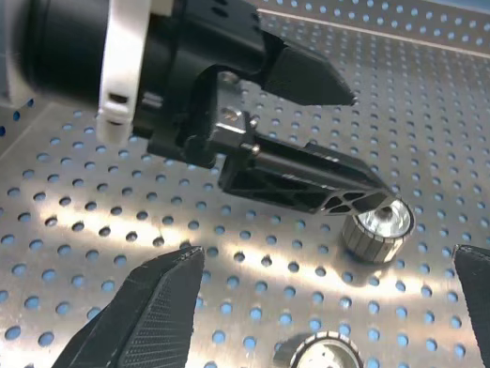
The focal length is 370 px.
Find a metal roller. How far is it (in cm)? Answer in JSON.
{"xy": [373, 235], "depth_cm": 23.2}
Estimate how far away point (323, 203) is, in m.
0.169
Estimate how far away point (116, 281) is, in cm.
21.5
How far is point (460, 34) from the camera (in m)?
0.431
